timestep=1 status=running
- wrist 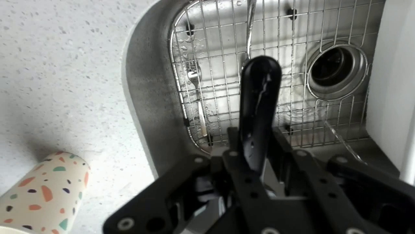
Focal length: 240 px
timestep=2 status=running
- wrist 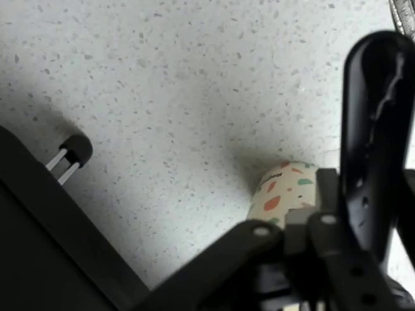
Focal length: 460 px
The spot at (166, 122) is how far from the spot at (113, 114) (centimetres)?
I get 3.6 cm.

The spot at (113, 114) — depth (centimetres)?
It's roughly 32.5 cm from the lens.

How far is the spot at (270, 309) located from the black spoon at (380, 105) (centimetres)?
Straight line: 6.3 cm.

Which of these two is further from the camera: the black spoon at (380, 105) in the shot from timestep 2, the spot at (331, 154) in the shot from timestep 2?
I think the spot at (331, 154) in the shot from timestep 2.

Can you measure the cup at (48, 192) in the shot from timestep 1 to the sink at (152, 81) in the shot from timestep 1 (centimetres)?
Just about 19.9 cm.

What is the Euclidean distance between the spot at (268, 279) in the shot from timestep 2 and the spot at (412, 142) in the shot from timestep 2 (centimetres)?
Best guess: 22.1 cm.

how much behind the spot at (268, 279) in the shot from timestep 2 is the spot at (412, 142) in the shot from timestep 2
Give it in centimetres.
Looks like 18.0 cm.

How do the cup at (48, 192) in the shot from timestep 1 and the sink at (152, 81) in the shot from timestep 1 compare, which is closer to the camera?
It looks like the cup is nearer.

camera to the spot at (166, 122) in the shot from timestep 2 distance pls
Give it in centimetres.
It's 32.1 cm away.

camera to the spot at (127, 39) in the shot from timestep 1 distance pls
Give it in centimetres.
Roughly 23.0 cm.

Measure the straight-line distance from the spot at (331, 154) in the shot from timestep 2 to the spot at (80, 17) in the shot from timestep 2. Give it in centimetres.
~18.2 cm

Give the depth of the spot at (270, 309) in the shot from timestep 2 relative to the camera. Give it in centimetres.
I'd say 12.0 cm.

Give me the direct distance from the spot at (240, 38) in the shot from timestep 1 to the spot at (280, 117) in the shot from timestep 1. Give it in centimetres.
My estimate is 20.4 cm.

